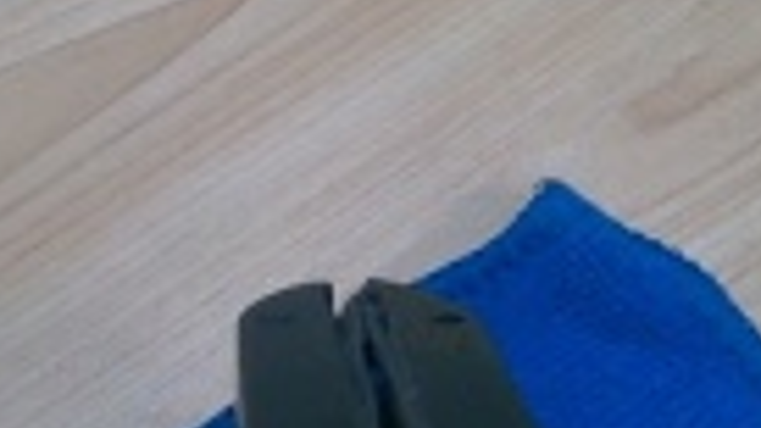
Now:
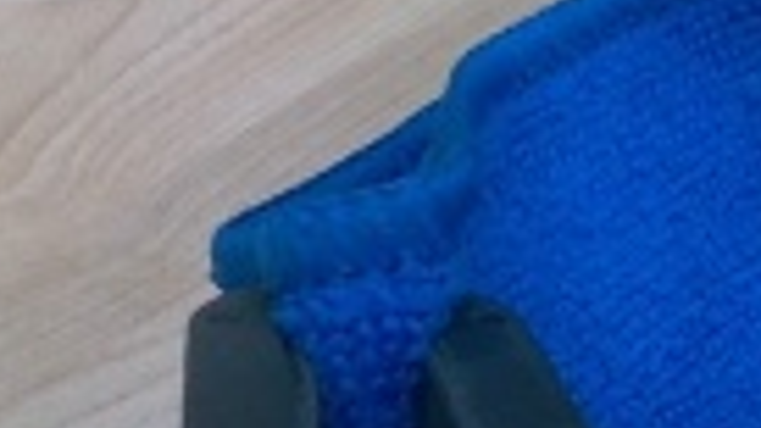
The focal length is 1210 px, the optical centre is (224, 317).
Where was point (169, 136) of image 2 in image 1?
out of view
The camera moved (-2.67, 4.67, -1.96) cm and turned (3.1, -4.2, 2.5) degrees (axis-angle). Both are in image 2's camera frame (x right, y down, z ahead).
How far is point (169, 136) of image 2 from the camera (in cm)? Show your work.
Same point in image 1: out of view, so can't triangulate
Depth by eye ≈ 17.6 cm
